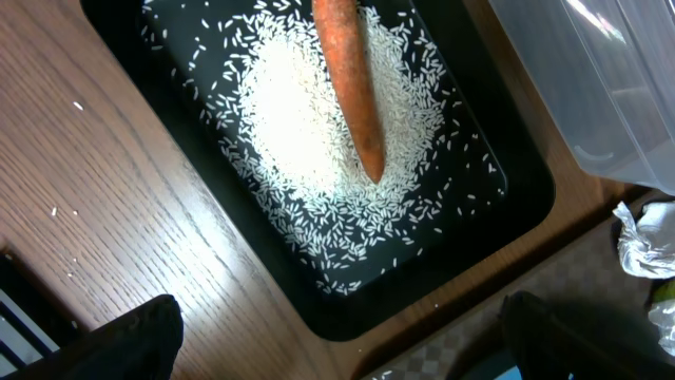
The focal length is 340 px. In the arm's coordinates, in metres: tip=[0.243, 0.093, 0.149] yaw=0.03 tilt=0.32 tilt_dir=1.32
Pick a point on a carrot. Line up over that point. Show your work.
Carrot: at (335, 17)
Going straight down, the gripper lands at: (319, 205)
Error right in the image ≈ 0.010 m
Error up in the image ≈ 0.121 m
Image right, in the arm's axes = (cos(yaw), sin(yaw)) = (cos(0.03), sin(0.03)) = (1.000, 0.030)
Image up, in the arm's axes = (-sin(yaw), cos(yaw)) = (-0.030, 1.000)
Move = error right × image right + error up × image up = 0.010 × (1.000, 0.030) + 0.121 × (-0.030, 1.000) = (0.006, 0.121) m
New position = tip + move = (0.243, 0.093) + (0.006, 0.121) = (0.249, 0.214) m
Length of the move = √(0.006² + 0.121²) = 0.121 m
Already lined up (within 0.02 m)? 0.121 ≥ 0.02, so no
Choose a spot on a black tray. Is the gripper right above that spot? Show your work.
Black tray: at (341, 317)
Going straight down, the gripper lands at: (319, 205)
Error right in the image ≈ 0.016 m
Error up in the image ≈ -0.081 m
Image right, in the arm's axes = (cos(yaw), sin(yaw)) = (cos(0.03), sin(0.03)) = (1.000, 0.030)
Image up, in the arm's axes = (-sin(yaw), cos(yaw)) = (-0.030, 1.000)
Move = error right × image right + error up × image up = 0.016 × (1.000, 0.030) + (-0.081) × (-0.030, 1.000) = (0.018, -0.081) m
New position = tip + move = (0.243, 0.093) + (0.018, -0.081) = (0.261, 0.012) m
Length of the move = √(0.018² + (-0.081)²) = 0.083 m
Lined up (within 0.02 m)? 0.083 ≥ 0.02, so no
